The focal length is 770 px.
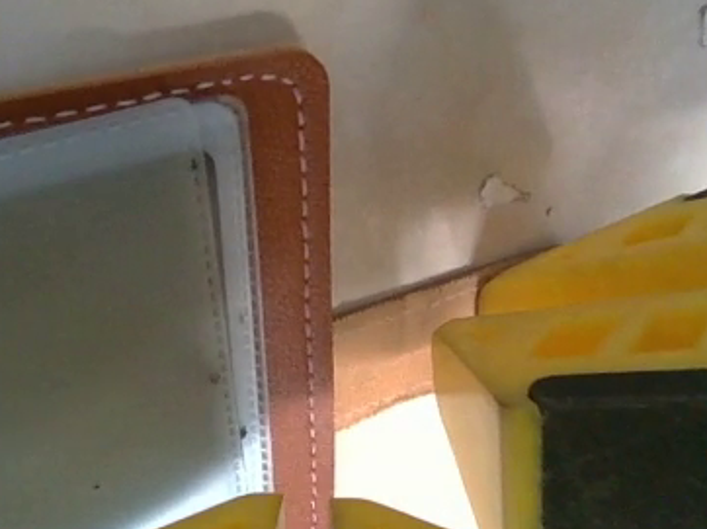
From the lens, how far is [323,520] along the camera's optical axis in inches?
4.89

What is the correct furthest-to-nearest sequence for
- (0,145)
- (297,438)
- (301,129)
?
(297,438) > (301,129) > (0,145)

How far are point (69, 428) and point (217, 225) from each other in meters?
0.028

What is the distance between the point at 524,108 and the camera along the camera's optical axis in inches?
4.65

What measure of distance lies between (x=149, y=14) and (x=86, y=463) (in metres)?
0.050

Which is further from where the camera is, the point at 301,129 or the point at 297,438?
the point at 297,438

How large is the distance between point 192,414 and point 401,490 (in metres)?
0.063

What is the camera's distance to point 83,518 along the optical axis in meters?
0.089

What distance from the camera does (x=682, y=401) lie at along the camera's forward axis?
0.070 meters

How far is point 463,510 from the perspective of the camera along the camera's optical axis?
160mm

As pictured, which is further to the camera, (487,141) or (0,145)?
(487,141)

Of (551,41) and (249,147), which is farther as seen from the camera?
(551,41)

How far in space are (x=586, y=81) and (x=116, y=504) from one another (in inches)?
3.68

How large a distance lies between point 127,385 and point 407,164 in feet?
0.161

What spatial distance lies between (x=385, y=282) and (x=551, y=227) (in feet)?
0.117

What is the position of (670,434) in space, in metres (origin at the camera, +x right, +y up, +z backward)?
(0.029, -0.016, -0.072)

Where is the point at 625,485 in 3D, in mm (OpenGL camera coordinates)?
(27, -22, -77)

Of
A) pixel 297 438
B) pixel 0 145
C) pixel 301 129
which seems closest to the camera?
pixel 0 145

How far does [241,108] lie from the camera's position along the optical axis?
0.272ft

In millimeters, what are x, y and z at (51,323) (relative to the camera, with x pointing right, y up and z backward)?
(-31, -6, -77)

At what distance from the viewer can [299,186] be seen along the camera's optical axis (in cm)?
9.3

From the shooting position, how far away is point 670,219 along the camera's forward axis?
0.393ft

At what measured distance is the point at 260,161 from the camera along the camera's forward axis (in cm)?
8.8
